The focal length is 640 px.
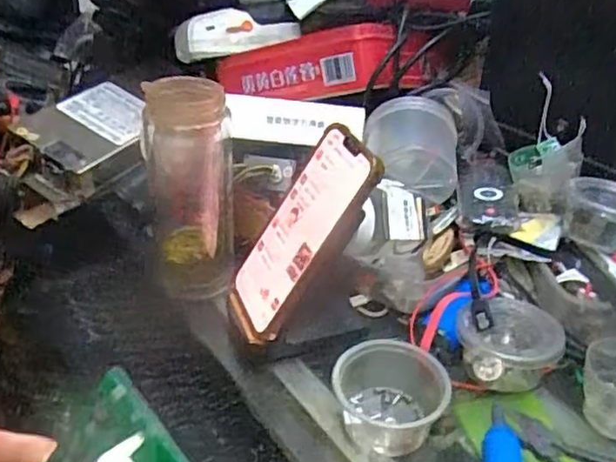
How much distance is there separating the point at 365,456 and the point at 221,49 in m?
0.420

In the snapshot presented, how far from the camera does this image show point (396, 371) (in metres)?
0.461

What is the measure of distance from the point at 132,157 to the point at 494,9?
386 millimetres

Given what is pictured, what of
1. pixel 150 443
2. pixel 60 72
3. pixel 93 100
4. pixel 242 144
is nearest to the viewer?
pixel 150 443

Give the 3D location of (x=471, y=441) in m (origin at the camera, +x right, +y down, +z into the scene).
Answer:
(0.122, 0.157, 0.469)

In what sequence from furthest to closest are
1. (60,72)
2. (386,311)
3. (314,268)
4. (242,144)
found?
(60,72), (242,144), (386,311), (314,268)

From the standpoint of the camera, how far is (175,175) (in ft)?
1.712

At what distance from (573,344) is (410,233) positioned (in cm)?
15.7

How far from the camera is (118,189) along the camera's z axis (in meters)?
0.643

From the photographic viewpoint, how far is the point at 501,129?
62.0cm

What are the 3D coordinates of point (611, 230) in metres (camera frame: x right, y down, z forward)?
(0.246, -0.001, 0.500)

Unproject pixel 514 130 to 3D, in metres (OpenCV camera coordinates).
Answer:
(0.206, -0.100, 0.619)

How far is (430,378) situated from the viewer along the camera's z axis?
0.457 m

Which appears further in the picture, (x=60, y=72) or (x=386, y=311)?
(x=60, y=72)

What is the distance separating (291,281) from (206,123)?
129 mm

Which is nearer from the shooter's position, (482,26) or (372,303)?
(372,303)

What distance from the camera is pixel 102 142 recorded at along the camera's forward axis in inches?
25.95

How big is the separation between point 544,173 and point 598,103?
0.152m

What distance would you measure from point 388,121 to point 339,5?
5.49 inches

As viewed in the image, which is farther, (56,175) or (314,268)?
(56,175)

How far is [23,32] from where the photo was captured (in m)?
0.876

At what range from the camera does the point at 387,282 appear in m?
0.514

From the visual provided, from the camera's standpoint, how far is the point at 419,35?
599 millimetres
